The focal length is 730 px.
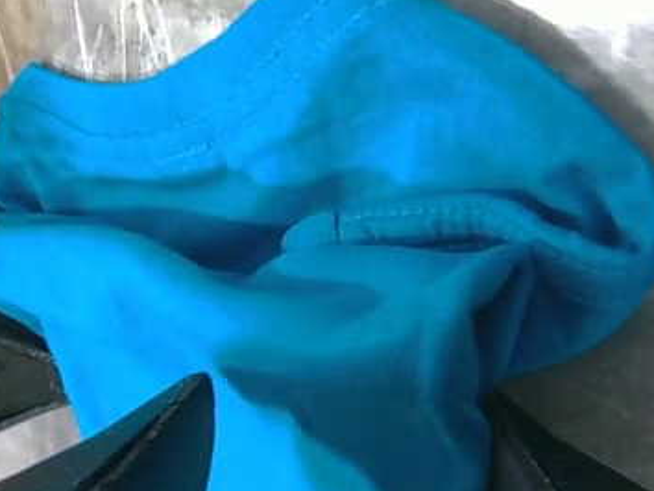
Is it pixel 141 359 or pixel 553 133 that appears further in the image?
pixel 141 359

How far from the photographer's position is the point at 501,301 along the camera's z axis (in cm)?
11.8

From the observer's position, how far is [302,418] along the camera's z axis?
5.31 inches

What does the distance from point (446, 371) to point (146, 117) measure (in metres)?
0.12

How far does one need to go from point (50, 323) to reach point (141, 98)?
3.06 inches

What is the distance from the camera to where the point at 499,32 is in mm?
120

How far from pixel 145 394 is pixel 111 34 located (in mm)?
101

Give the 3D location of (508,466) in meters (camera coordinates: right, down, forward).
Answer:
(0.026, 0.031, 0.100)

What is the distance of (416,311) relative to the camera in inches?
4.84

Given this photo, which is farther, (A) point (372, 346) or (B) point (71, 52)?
(B) point (71, 52)

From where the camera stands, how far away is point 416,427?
12.1 centimetres

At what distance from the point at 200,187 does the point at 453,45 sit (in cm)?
8.5

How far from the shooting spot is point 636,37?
0.339 feet

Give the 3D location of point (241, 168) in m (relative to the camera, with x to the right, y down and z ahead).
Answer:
(-0.020, -0.018, 0.172)

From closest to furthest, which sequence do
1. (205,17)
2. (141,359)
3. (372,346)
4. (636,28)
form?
(636,28) → (372,346) → (205,17) → (141,359)

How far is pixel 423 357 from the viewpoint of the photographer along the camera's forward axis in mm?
119

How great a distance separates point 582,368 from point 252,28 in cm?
9.5

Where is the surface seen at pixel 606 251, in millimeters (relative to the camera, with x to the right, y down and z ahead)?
(43, 1, 109)

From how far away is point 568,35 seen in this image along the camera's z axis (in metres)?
0.11

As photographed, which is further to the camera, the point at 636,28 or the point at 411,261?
the point at 411,261

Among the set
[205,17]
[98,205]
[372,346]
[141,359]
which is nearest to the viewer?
[372,346]

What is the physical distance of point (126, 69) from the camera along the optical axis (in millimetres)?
209

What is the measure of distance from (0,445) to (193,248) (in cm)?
35.2
